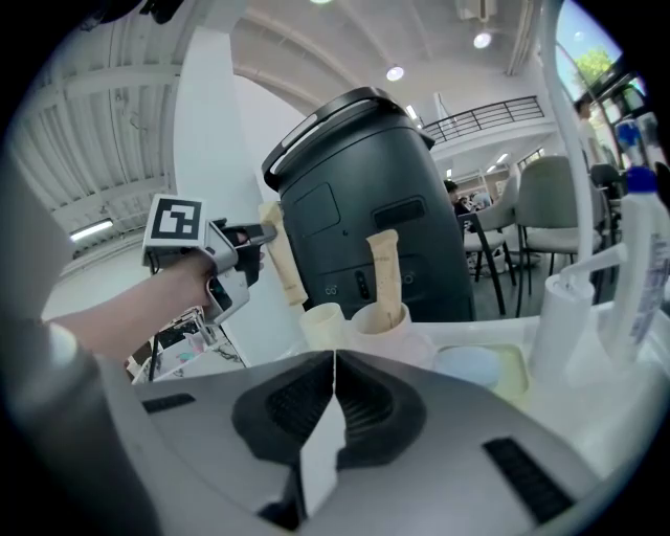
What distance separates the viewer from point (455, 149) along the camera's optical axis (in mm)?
3233

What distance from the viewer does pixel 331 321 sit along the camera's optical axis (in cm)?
26.0

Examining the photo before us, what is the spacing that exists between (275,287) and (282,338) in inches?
6.36

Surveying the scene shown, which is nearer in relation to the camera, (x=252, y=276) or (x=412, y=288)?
(x=252, y=276)

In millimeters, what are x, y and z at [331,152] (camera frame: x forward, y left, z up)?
(376, 15, 321)

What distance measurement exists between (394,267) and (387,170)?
0.271 m

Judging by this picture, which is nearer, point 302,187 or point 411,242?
point 411,242

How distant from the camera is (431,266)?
35.2 centimetres

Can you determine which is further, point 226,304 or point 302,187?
point 302,187

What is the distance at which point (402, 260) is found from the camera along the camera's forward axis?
374 mm

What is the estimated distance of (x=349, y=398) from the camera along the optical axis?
0.275 feet

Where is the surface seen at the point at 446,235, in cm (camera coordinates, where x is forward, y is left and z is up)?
(33.2, -26.4, 8.2)

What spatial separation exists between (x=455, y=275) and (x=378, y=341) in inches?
12.19

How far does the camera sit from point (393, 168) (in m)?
0.328

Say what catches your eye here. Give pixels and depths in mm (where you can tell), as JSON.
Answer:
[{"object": "cup", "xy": [324, 319]}, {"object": "wrapped toothbrush", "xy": [283, 266], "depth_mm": 273}]

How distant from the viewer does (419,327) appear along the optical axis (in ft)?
0.804

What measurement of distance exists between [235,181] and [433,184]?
0.561 metres

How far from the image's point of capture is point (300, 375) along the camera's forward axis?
0.231ft
